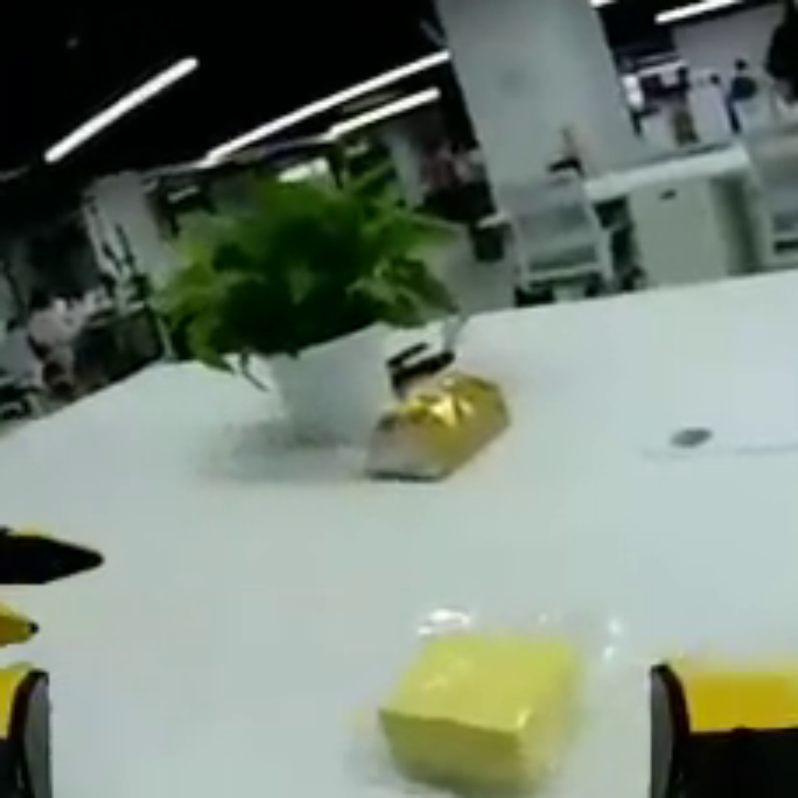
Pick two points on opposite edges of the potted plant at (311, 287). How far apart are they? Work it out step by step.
Physical size ≈ 24.4 cm
Endpoints: (219, 222), (384, 339)
Size in pixels = √((384 − 219)² + (339 − 222)²) = 202 px
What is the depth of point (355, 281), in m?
0.854
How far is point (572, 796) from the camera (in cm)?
28.8
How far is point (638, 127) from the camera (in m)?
5.173
